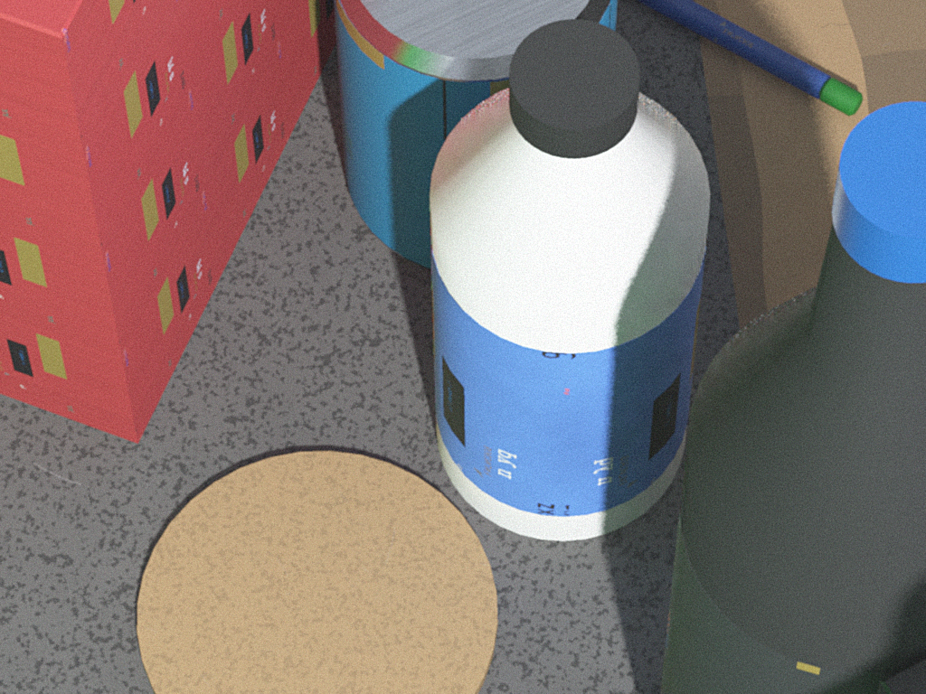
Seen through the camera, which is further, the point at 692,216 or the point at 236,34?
the point at 236,34

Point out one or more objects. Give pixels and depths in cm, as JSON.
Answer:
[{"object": "bottle", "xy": [566, 289], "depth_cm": 87.7}]

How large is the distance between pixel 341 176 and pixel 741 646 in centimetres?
26.9

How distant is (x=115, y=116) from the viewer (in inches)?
34.80

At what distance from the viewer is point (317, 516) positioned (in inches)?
39.00

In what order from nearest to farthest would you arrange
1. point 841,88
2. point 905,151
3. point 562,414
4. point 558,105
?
point 905,151 < point 558,105 < point 562,414 < point 841,88

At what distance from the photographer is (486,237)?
0.878 metres

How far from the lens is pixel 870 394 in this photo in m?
0.743

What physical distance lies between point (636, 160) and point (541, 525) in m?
0.150

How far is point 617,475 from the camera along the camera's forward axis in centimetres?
96.3

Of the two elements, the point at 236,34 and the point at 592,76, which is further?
the point at 236,34

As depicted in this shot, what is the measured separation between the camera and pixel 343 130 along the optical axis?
3.329 feet

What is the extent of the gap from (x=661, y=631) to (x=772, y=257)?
118mm

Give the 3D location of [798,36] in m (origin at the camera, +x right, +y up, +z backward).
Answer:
(0.096, 0.089, -1.066)

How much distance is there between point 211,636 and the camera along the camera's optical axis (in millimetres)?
974

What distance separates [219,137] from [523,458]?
11.9 centimetres

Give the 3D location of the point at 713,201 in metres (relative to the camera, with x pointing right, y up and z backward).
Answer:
(0.071, 0.041, -1.040)

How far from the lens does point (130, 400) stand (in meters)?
0.983
